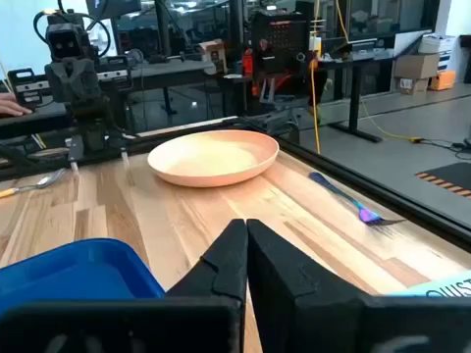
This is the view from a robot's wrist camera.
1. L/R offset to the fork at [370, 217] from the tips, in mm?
About 187 millimeters right.
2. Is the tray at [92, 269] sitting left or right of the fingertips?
Going by the photo, left.
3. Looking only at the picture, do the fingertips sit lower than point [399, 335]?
No.
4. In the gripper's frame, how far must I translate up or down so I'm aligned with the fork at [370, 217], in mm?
Move 136 millimeters down.
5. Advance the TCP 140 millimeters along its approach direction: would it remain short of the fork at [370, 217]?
yes
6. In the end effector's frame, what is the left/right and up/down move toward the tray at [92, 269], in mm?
The gripper should go 157 millimeters left and 175 millimeters down.
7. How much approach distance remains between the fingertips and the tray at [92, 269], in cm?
Approx. 21.4 centimeters.
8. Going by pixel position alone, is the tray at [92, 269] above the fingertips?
No.
